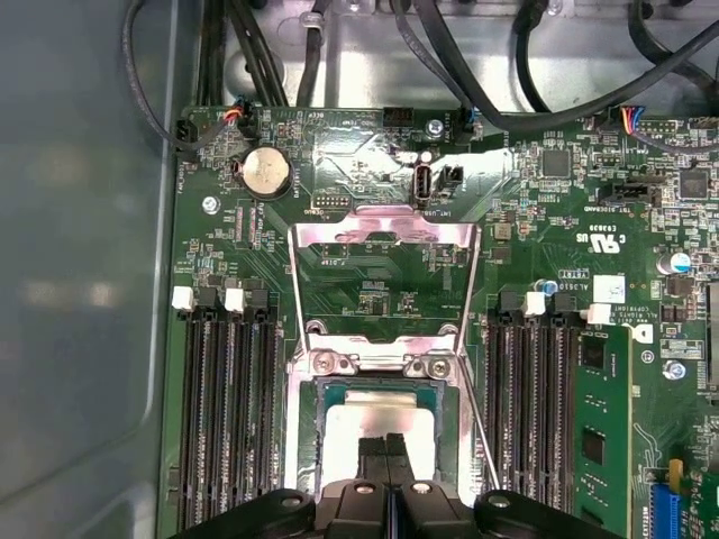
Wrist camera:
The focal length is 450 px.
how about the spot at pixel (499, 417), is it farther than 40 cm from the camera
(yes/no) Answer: No.
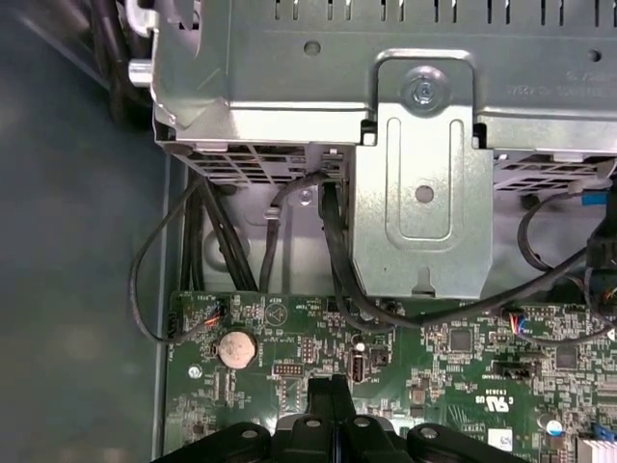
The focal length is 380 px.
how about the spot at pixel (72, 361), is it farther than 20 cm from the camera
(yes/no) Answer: No.
